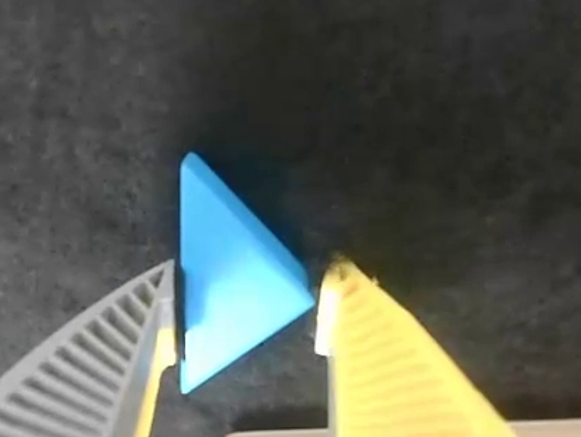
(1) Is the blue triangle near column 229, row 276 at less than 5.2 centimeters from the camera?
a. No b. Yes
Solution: a
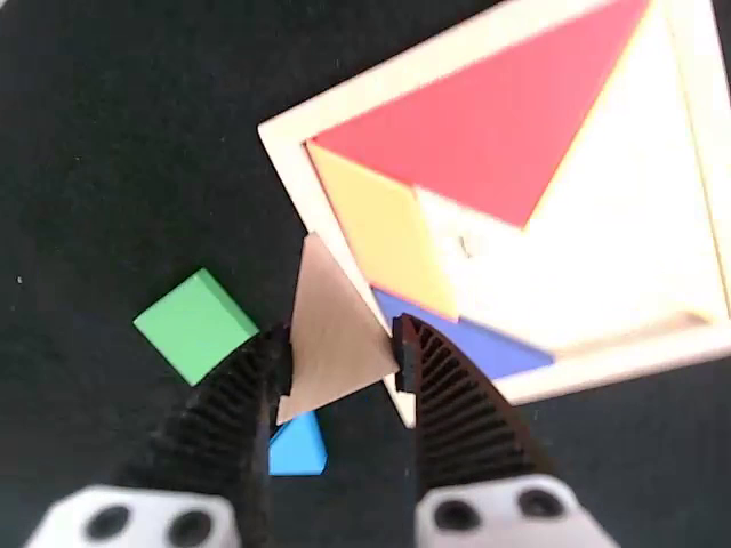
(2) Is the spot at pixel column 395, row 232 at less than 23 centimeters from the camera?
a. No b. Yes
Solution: b
